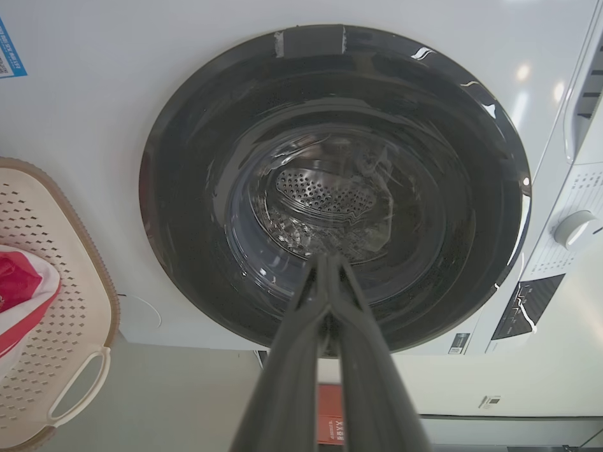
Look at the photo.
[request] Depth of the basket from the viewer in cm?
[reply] Around 47.5 cm
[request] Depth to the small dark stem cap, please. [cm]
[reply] This photo doesn't show any small dark stem cap.
